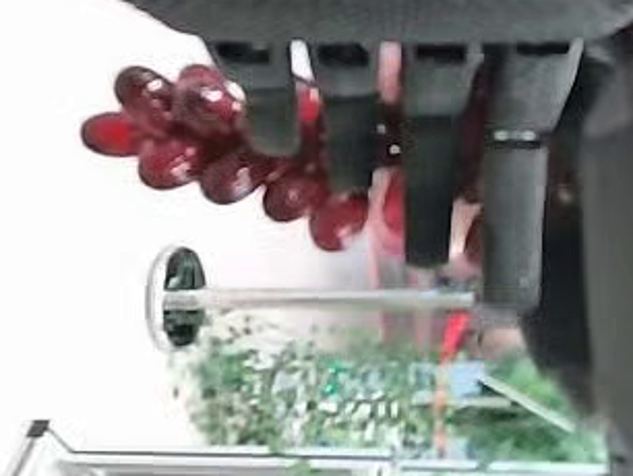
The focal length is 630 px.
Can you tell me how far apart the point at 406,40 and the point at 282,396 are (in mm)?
1821

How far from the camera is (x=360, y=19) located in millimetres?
72

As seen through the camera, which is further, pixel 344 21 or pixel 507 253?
pixel 507 253

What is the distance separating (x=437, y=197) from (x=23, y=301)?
1.178m

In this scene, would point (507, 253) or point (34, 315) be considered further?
point (34, 315)

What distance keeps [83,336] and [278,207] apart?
1.261 meters

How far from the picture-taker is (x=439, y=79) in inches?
4.16

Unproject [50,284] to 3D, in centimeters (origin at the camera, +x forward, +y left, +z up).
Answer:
(125.9, 49.4, -8.7)

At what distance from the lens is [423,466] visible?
1.252m

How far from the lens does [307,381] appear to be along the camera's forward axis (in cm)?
183.0

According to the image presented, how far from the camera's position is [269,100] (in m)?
0.124

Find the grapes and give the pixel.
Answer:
(187, 145)

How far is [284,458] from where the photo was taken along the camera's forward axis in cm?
117.1

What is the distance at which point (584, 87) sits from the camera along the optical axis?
0.474 ft

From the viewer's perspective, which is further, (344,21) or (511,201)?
(511,201)

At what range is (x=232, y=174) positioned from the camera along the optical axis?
7.43 inches

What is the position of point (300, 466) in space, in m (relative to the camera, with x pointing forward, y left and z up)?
(1.162, 0.025, -0.414)

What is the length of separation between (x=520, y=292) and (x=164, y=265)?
1526 mm
